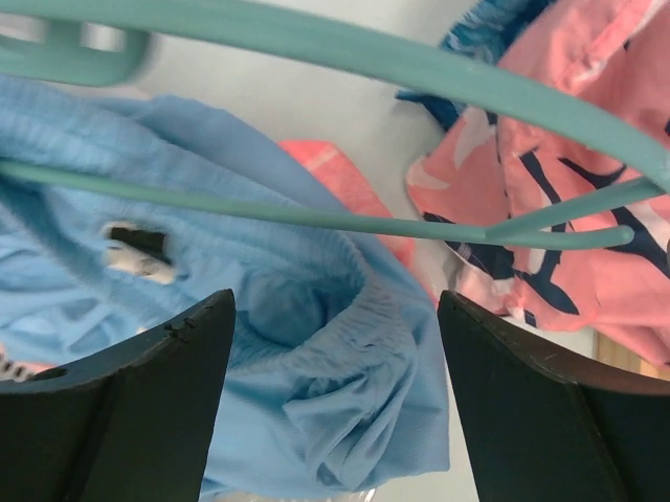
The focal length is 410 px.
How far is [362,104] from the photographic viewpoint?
1.261 ft

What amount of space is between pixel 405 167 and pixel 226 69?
0.19 meters

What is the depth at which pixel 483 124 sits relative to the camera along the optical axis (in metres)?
0.29

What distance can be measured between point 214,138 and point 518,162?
0.16 metres

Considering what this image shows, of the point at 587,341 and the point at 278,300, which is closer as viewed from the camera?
the point at 278,300

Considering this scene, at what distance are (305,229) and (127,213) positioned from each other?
0.293 feet

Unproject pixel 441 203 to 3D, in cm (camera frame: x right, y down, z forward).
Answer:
(8.8, -4.3, 35.3)

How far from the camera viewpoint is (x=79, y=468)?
0.214ft

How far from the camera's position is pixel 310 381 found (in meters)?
0.22

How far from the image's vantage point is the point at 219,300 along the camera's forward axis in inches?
5.22

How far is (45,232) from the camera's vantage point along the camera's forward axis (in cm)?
21.4

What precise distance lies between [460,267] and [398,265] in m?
0.16

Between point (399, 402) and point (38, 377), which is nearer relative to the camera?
point (38, 377)

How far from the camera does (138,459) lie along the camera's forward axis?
8.0cm

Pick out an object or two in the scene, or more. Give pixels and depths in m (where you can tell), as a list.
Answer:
- shorts [315, 365]: 0.179 m
- hanger [315, 217]

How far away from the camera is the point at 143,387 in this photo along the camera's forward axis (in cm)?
8.2

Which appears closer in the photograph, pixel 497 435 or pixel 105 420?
pixel 105 420

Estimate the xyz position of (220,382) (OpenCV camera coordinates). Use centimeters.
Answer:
(-3.9, 4.2, 13.3)
